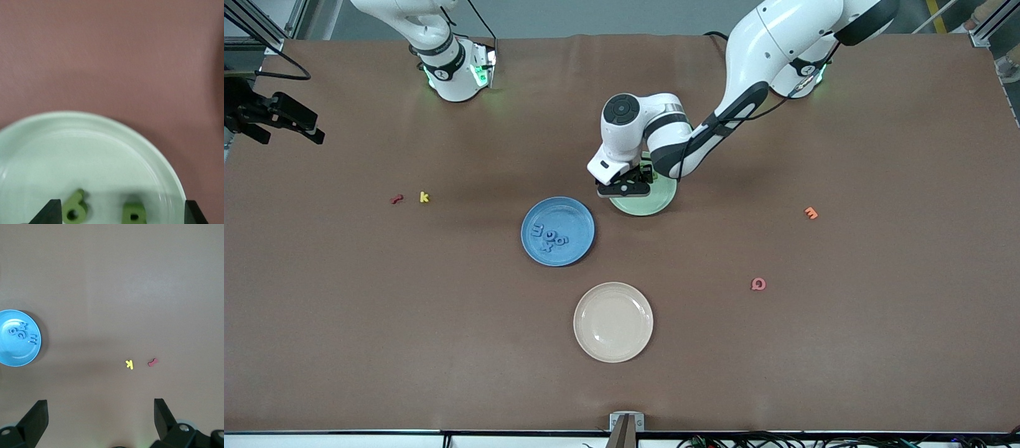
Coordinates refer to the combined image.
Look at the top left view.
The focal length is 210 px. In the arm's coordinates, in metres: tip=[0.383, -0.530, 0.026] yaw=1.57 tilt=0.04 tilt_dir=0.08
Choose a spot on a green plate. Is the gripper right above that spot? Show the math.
Green plate: at (42, 152)
Going straight down, the gripper lands at: (125, 194)
Gap right in the image: about -0.074 m
Gap up in the image: about 0.042 m
Image right, in the arm's axes = (cos(yaw), sin(yaw)) = (cos(1.57), sin(1.57)) = (0.001, 1.000)
Image up, in the arm's axes = (-sin(yaw), cos(yaw)) = (-1.000, 0.001)
Move = gap right * image right + gap up * image up = -0.074 * (0.001, 1.000) + 0.042 * (-1.000, 0.001) = (-0.042, -0.074) m
Goal = tip + move = (0.383, -0.530) + (-0.042, -0.074) = (0.341, -0.604) m
Distance to move = sqrt((-0.042)^2 + (-0.074)^2) = 0.085 m
Lined up (within 0.02 m)? 0.085 >= 0.02, so no
